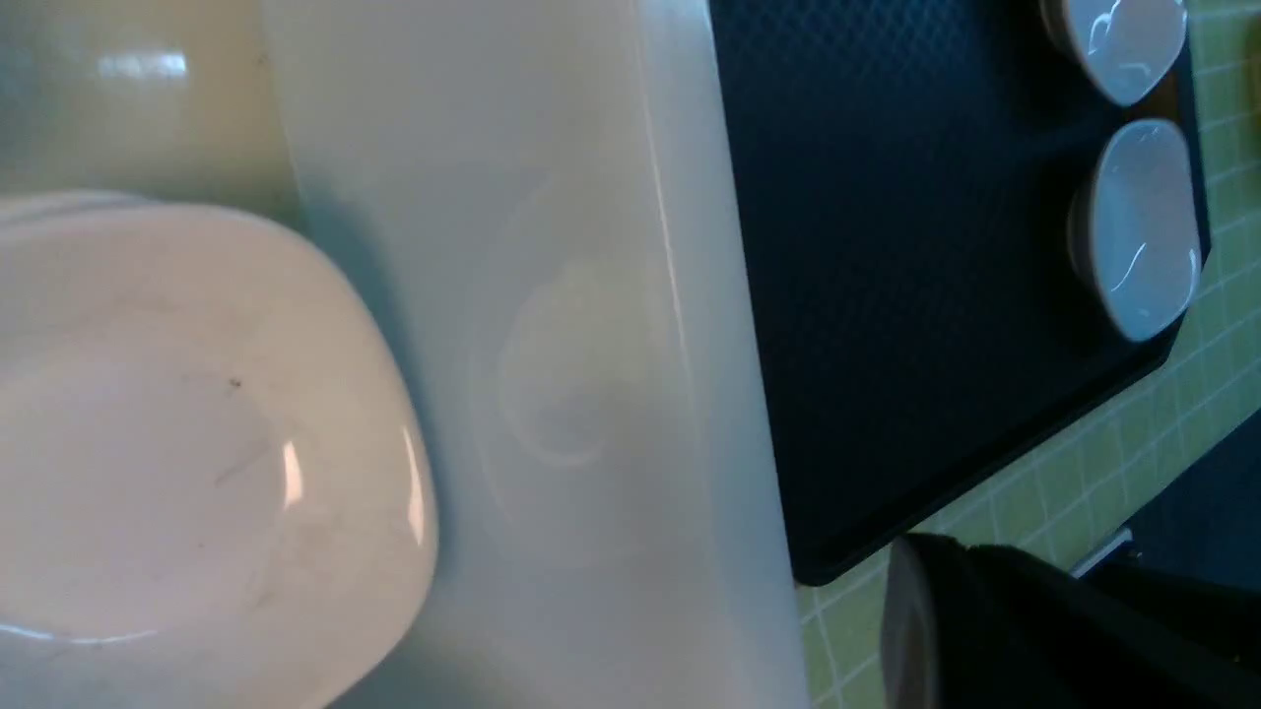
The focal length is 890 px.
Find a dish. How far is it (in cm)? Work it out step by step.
Location: (1131, 215)
Edge pixels: (1119, 131), (1145, 340)
Apparent span = √((1145 - 1119)² + (340 - 131)²) = 211 px
True span ≈ 12.2 cm
Depth = focal length × true span / apparent span = 890 × 12.2 / 211 = 51.5 cm
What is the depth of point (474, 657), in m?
0.249
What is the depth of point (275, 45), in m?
0.246
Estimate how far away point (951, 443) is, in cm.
45.8
